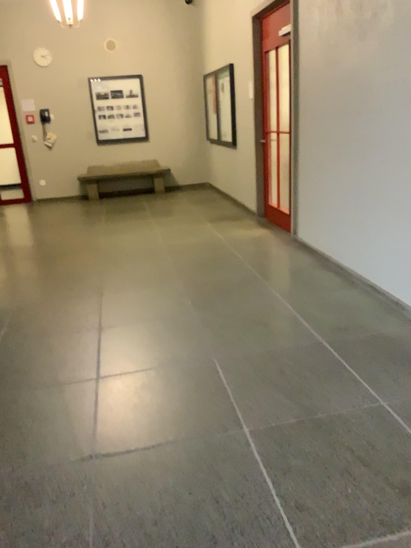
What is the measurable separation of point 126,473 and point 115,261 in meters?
2.99

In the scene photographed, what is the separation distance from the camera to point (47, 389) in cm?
256

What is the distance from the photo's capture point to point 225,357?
9.02ft

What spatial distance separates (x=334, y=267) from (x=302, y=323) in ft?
3.74

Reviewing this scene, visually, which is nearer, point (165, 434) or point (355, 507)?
point (355, 507)

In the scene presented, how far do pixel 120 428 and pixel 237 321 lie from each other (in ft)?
4.12

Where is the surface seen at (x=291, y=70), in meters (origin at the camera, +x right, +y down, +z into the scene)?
(0.86, -1.95, 4.55)

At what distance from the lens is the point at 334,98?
12.3 feet

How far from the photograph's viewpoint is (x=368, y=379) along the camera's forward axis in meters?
2.43

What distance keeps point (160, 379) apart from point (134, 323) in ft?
2.55

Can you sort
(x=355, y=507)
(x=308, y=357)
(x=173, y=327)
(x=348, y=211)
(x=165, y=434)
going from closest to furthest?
(x=355, y=507), (x=165, y=434), (x=308, y=357), (x=173, y=327), (x=348, y=211)

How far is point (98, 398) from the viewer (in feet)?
8.01

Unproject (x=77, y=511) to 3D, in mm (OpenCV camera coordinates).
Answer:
(-483, 923, 1743)

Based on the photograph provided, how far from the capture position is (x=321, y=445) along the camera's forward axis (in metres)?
1.98

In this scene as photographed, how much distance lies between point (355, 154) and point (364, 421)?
2.16 m

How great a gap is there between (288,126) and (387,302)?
7.45 ft

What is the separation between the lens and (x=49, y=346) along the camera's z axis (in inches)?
120

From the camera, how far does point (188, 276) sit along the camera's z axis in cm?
413

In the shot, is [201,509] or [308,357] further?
[308,357]

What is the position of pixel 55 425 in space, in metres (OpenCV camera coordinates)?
(-0.73, 0.77, 2.25)

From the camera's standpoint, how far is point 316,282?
12.5 ft

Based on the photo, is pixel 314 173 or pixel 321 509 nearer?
pixel 321 509

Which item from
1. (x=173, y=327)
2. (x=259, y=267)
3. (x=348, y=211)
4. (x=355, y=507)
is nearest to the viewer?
(x=355, y=507)
